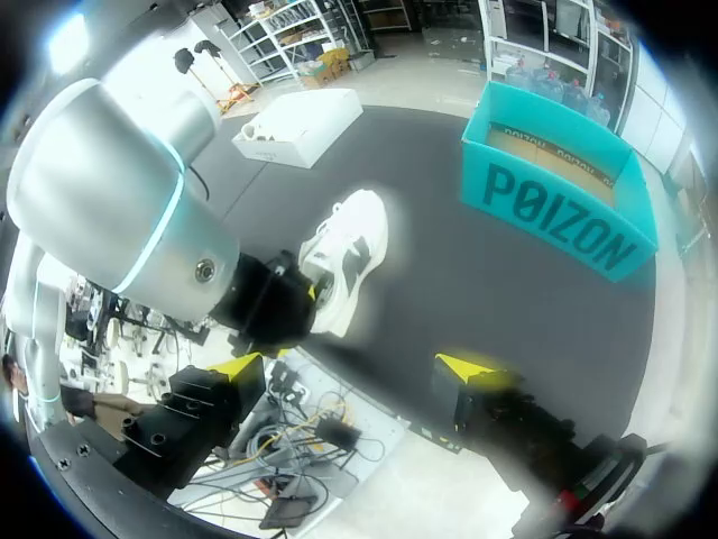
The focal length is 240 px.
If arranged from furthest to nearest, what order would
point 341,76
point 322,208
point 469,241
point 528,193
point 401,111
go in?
point 341,76, point 401,111, point 322,208, point 469,241, point 528,193

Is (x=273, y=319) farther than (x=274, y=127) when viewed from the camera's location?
No

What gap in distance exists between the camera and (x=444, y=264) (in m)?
0.394

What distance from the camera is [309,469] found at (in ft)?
2.354

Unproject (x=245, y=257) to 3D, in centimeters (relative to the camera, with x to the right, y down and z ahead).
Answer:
(-10.1, -1.4, 21.0)

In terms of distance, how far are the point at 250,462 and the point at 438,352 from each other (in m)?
0.978

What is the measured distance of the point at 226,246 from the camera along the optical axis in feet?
0.512

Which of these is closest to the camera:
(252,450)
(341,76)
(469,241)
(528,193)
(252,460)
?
(528,193)

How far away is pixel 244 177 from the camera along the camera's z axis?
2.361 ft

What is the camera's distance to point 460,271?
38.0cm

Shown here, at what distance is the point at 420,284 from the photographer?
39.7 centimetres

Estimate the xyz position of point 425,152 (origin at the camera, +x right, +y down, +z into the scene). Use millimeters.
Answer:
(181, -291, 502)

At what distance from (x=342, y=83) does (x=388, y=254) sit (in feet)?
10.396

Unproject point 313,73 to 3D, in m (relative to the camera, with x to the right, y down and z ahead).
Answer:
(-0.488, -2.586, 2.253)

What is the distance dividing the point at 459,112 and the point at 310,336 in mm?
2202

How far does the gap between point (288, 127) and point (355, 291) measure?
544mm

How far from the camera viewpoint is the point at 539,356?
11.01 inches

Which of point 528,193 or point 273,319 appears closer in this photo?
point 273,319

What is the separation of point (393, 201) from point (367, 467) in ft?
3.582

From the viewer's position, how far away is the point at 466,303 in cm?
35.8

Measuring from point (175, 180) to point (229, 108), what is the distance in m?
5.354

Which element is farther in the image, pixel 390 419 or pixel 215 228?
pixel 390 419

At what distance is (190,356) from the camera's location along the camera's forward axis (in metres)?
1.516
